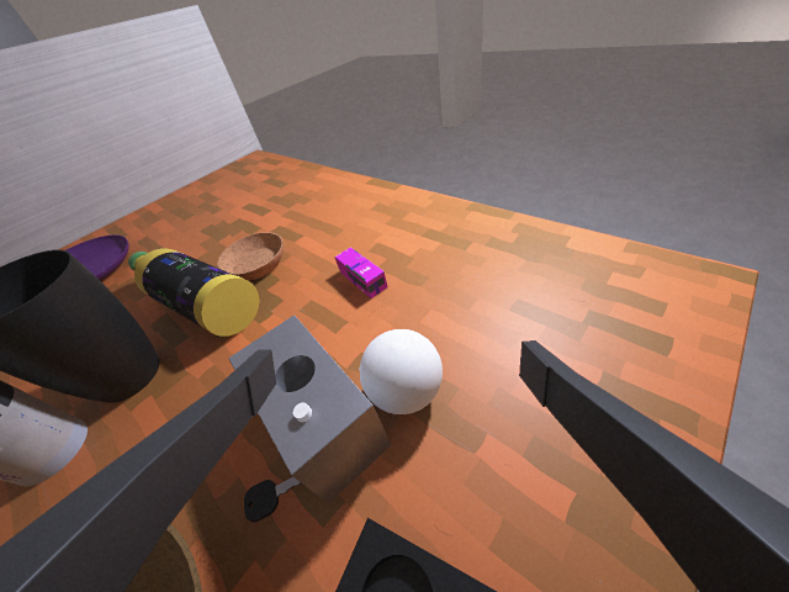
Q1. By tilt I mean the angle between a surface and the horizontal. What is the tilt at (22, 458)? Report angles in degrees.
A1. 90

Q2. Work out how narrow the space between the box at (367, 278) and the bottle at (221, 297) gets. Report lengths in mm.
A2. 97

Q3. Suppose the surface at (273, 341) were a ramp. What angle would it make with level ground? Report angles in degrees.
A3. 0

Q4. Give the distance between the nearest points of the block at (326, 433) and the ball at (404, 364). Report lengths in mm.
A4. 6

